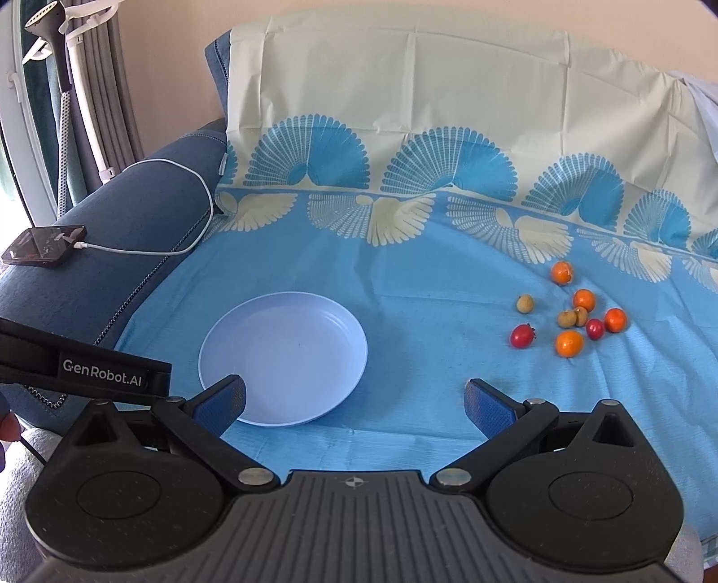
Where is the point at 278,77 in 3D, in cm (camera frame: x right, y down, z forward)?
(-15.4, -44.4, 54.9)

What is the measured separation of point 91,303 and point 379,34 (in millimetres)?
652

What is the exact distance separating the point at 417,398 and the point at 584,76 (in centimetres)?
68.5

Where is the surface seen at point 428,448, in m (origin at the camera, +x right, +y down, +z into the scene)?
(0.069, 0.141, 0.295)

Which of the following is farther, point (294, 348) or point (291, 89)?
point (291, 89)

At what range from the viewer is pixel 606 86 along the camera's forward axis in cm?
43.5

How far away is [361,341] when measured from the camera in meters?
0.376

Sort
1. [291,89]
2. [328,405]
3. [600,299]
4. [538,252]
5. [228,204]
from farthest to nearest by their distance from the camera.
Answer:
[228,204] > [291,89] > [538,252] > [600,299] > [328,405]

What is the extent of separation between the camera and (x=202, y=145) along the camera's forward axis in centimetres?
59.7

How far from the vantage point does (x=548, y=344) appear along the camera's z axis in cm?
38.5

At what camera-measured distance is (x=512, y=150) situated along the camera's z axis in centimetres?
55.5

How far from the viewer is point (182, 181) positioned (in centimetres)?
51.5

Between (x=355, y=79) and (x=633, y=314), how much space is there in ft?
2.116

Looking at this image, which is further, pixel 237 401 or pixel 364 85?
pixel 364 85

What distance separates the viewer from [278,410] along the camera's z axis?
32.6 cm

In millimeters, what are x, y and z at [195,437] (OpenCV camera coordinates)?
(-38, 33, 69)

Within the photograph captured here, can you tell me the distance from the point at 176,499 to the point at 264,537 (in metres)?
0.019

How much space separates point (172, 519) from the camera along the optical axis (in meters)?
0.041

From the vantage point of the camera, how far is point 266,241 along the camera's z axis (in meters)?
0.565

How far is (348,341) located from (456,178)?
0.400m

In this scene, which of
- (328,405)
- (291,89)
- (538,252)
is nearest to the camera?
(328,405)

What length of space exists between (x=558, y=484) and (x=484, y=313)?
0.406 meters
